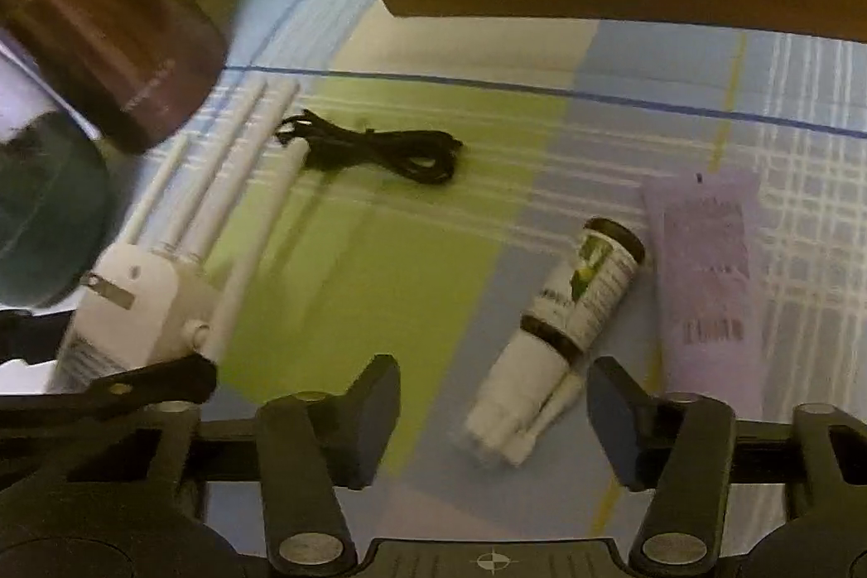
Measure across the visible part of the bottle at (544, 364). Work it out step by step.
Real span ≈ 9.0 cm
Opposite edges: (488, 460), (626, 228)
Span in the image = √((626 − 488)² + (460 − 228)²) = 270 px
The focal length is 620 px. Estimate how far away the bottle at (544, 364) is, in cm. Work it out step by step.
Distance = focal length × real span ÷ span in the image = 620 × 9.0 ÷ 270 = 20.7 cm
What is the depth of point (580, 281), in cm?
19.9
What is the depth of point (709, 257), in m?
0.19
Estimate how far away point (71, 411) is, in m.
0.14
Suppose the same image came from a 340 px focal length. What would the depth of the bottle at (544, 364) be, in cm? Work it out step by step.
Distance = focal length × real span ÷ span in the image = 340 × 9.0 ÷ 270 = 11.3 cm
